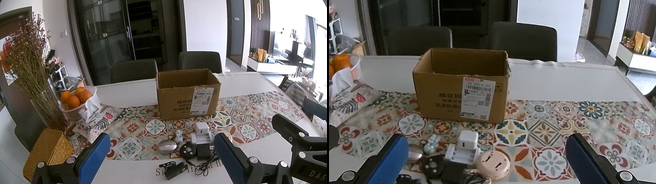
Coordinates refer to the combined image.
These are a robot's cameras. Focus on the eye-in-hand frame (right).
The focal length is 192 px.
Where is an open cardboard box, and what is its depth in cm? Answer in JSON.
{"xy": [462, 84], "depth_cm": 44.5}
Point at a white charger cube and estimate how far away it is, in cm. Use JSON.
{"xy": [467, 140], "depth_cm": 41.8}
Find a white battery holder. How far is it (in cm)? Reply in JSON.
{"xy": [460, 155], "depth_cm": 42.0}
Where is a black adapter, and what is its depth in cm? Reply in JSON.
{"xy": [453, 173], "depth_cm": 35.3}
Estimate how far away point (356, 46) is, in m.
1.64
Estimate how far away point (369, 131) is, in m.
0.46
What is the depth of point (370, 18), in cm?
170.1
